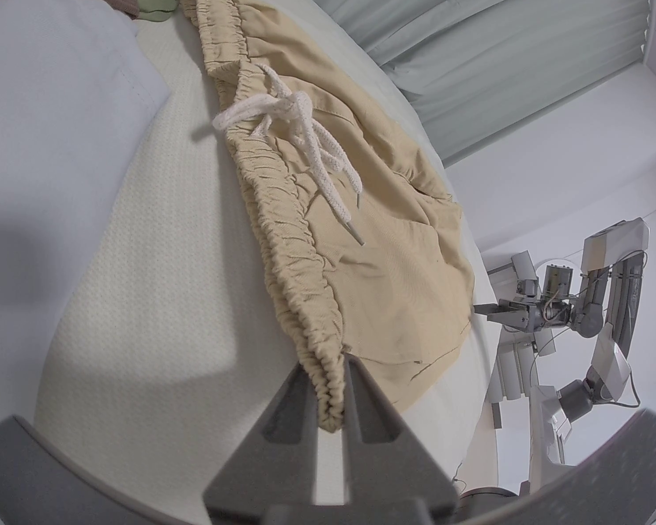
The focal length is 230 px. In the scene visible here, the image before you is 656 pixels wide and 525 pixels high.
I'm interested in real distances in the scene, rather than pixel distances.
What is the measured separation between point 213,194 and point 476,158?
2.369 metres

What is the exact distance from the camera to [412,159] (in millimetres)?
225

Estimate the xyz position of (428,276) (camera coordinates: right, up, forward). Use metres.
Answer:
(0.101, -0.016, 0.222)

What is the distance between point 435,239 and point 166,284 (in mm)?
267

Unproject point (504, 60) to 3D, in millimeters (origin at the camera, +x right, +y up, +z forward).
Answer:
(1155, 1255, 891)

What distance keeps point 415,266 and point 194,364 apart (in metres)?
0.189

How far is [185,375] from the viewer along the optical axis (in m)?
0.066

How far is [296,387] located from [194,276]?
5.4 cm

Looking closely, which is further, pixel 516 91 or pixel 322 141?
pixel 516 91

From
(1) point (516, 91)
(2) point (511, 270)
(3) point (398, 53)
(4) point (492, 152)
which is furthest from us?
(2) point (511, 270)

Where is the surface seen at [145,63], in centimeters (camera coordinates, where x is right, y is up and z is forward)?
(-8.4, 8.8, 6.2)

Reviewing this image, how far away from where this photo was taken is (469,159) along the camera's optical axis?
5.906ft

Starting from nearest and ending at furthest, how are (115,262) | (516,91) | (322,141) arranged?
(115,262) < (322,141) < (516,91)

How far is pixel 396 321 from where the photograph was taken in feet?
0.523

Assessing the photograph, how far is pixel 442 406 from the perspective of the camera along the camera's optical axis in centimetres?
20.4

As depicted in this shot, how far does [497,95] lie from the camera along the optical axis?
1.186 m

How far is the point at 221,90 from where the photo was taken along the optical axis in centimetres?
10.8

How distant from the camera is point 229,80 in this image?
104 mm

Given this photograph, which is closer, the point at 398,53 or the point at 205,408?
the point at 205,408

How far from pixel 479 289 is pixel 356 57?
783 millimetres

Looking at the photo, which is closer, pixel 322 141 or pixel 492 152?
pixel 322 141

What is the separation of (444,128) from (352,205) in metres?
1.955

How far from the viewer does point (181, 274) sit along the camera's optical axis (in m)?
0.077
